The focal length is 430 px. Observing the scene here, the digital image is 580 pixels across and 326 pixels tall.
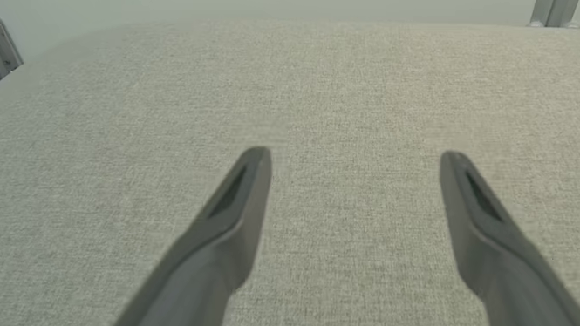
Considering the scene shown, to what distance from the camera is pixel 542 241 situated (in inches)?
7.72

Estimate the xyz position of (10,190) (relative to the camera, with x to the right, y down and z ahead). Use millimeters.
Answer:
(-162, 16, 264)

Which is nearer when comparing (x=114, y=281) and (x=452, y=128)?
(x=114, y=281)

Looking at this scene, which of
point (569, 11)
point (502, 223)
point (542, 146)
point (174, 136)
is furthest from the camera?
point (569, 11)

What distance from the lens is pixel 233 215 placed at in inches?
3.25

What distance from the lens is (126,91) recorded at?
33.4 centimetres

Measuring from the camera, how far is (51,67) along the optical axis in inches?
15.29

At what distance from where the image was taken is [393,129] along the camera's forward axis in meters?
0.266

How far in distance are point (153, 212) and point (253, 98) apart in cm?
11.1

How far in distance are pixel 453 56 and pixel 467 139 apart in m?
0.113

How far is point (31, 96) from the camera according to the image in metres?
0.350

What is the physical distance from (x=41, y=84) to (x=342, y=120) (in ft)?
0.838

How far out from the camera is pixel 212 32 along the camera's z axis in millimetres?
412

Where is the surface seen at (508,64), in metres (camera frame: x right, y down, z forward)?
(0.176, -0.080, 0.318)

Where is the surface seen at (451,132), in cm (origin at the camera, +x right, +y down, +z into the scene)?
(10.3, -1.9, 25.9)

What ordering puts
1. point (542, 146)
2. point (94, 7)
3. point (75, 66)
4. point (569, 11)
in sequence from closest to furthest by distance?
point (542, 146) → point (75, 66) → point (569, 11) → point (94, 7)

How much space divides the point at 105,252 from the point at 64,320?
0.116 ft

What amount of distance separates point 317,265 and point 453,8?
0.608 m

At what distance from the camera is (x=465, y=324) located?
175 mm

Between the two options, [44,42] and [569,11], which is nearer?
[569,11]

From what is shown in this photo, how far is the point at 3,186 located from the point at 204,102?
0.129m

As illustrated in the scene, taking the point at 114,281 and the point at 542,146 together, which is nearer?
the point at 114,281

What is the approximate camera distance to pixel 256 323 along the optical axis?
18.7cm
